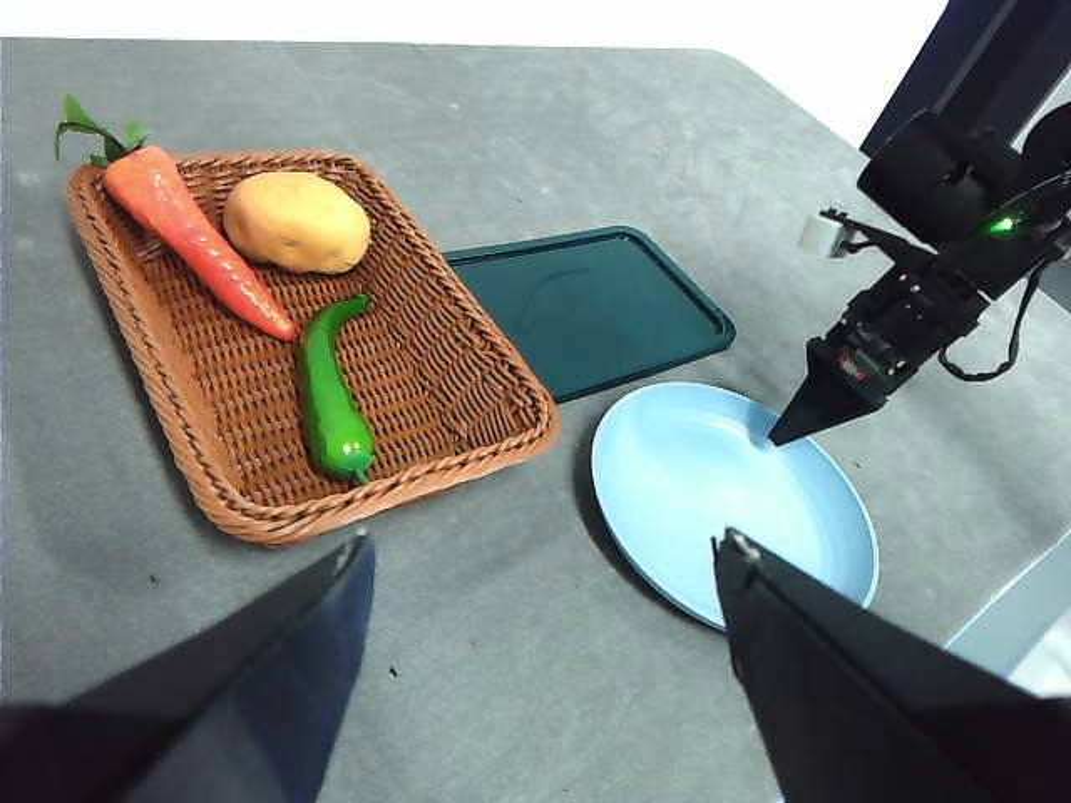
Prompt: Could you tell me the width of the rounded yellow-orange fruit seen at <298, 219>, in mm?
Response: ~91 mm

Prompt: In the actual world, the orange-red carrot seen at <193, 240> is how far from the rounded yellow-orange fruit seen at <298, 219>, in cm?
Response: ~6.4 cm

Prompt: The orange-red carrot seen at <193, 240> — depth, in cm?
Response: ~45.2 cm

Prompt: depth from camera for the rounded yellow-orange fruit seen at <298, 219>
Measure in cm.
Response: ~48.5 cm

